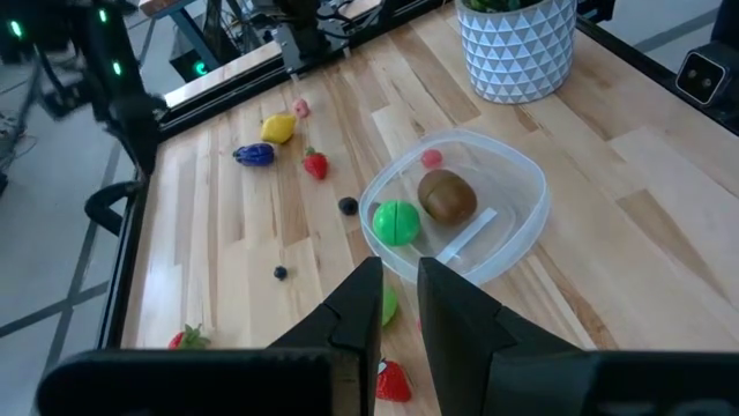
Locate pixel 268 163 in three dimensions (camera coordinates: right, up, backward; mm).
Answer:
(-160, 74, -575)

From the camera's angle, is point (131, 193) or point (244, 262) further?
point (131, 193)

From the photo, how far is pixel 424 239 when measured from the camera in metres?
0.410

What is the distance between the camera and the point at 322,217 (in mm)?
476

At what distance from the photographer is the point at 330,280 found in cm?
41.9

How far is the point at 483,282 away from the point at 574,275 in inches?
3.16

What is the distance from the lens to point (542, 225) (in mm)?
370

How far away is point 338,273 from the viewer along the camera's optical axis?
0.420 meters

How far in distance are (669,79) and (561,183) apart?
184 mm

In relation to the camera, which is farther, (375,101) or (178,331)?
(375,101)

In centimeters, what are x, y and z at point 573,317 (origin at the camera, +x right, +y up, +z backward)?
(17.1, -9.0, -31.7)

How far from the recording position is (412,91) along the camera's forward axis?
0.562m

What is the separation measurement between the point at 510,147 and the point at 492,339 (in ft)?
1.375

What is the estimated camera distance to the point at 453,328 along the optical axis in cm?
7.5

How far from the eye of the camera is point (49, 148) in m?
3.025

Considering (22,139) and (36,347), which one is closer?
(36,347)

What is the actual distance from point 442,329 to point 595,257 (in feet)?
1.046

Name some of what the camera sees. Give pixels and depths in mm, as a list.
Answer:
- tupperware [508,206]: 399 mm
